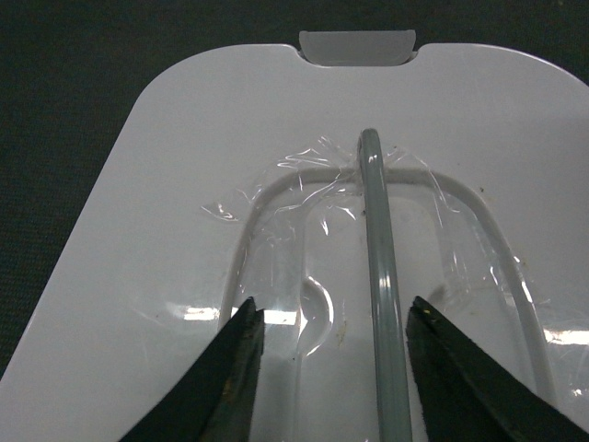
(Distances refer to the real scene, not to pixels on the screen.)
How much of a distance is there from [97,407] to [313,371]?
6.5cm

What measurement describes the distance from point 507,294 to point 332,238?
0.200 ft

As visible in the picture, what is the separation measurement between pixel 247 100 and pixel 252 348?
13.2 centimetres

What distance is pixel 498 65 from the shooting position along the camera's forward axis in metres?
0.188

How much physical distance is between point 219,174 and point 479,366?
0.119 m

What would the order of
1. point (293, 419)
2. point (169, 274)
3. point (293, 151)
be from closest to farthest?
point (293, 419) → point (169, 274) → point (293, 151)

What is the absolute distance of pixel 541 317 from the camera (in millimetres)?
115

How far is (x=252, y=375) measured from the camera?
0.275ft

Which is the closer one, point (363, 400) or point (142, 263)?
point (363, 400)

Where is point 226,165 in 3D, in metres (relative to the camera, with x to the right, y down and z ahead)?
(-0.031, -0.027, 0.157)

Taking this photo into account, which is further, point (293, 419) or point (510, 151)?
point (510, 151)

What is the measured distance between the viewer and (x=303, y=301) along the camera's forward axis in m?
0.121

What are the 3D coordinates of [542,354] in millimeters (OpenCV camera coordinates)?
(72, 38, 109)

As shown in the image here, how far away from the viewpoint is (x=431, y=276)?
0.124 m

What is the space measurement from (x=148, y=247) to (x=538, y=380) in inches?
5.26

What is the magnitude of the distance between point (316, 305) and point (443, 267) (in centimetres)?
4.5

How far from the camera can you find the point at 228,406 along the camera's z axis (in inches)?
2.62

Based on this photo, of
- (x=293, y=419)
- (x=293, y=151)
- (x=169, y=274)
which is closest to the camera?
(x=293, y=419)

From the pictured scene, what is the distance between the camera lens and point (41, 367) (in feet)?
0.375

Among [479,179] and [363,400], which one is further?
[479,179]

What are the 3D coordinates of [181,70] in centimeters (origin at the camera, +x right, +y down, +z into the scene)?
(-6.4, -8.5, 19.7)

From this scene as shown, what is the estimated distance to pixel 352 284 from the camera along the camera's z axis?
0.408 feet

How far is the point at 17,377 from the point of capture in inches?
4.46
